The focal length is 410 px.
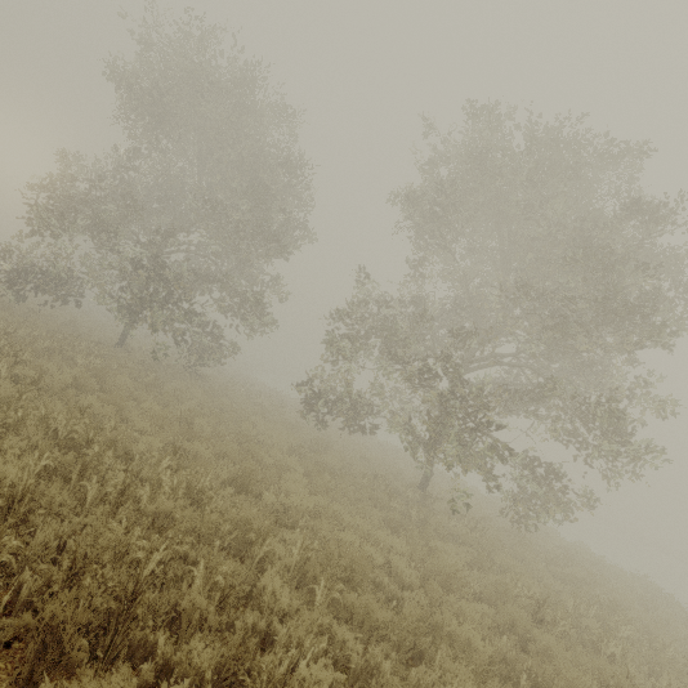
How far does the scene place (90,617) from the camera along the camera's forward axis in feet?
11.3

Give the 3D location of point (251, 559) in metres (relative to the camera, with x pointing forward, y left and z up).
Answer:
(5.36, 1.22, -2.82)

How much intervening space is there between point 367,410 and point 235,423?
4.95 metres

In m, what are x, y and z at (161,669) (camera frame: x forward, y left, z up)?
(3.41, 1.55, -2.75)

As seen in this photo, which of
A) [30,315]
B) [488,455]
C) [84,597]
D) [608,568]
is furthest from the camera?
[608,568]

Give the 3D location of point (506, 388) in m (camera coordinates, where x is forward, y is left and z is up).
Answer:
(12.21, -4.64, -1.27)

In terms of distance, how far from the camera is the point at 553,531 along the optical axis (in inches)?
836

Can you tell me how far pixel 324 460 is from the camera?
1382cm

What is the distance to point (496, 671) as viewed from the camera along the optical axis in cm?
550

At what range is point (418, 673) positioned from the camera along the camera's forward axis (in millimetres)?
4820

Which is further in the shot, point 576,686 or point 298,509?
point 298,509

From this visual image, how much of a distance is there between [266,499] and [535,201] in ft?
41.9

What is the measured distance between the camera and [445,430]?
11.1 m

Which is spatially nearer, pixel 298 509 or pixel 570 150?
pixel 298 509

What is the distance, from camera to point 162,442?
849cm

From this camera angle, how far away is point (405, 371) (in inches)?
554

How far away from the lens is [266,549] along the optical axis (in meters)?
5.40

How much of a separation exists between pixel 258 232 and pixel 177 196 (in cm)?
642

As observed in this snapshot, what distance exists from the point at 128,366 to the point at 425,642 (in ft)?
39.7

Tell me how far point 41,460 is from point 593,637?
9.60 metres

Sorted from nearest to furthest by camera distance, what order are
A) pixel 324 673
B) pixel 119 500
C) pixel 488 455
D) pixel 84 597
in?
pixel 84 597 < pixel 324 673 < pixel 119 500 < pixel 488 455

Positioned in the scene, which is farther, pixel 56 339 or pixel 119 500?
pixel 56 339

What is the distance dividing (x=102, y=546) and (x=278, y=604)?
2.04 meters
